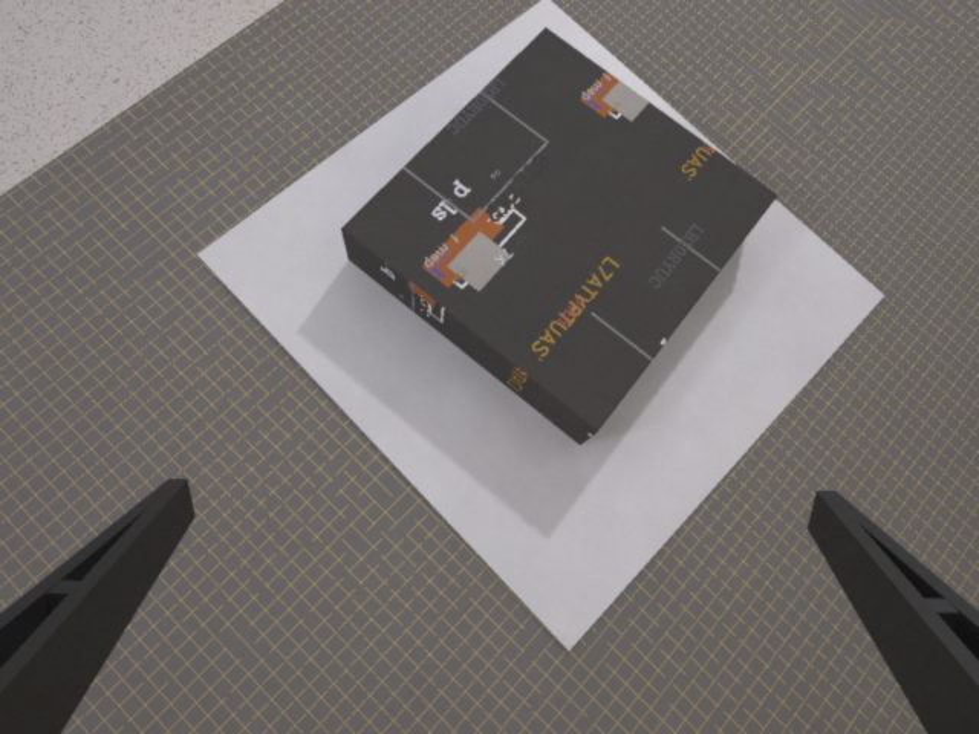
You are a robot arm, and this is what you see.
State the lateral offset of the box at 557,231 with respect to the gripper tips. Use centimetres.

Right 3.0 cm.

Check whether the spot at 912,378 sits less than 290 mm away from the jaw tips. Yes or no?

No.

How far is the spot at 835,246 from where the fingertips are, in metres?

About 0.399 m.

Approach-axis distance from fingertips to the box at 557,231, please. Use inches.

About 10.7 in.

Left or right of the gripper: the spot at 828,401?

Right.

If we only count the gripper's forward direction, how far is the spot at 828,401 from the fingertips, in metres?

About 0.267 m.

